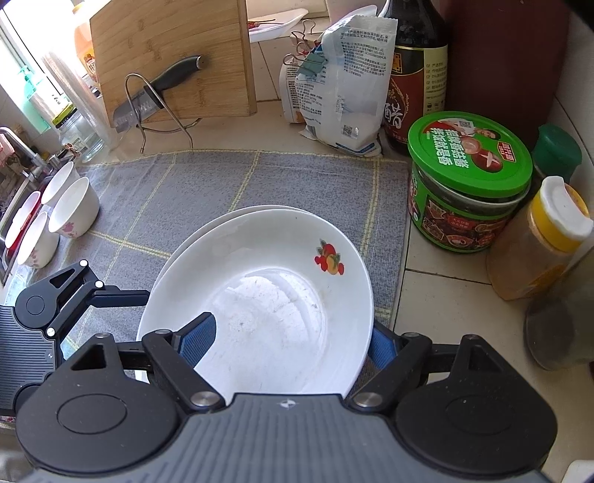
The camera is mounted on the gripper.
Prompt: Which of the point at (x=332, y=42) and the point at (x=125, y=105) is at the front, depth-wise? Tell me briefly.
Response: That's the point at (x=332, y=42).

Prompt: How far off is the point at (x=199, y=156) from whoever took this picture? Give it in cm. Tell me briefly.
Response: Roughly 35.9 cm from the viewpoint.

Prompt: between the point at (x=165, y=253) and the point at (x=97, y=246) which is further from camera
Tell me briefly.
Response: The point at (x=97, y=246) is the more distant one.

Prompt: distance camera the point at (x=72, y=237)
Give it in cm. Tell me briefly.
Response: About 34.6 cm from the camera.

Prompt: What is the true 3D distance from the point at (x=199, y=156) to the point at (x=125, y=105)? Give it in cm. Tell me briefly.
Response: About 19.0 cm apart.

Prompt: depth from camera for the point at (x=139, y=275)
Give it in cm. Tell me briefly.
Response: Roughly 28.4 cm from the viewpoint.

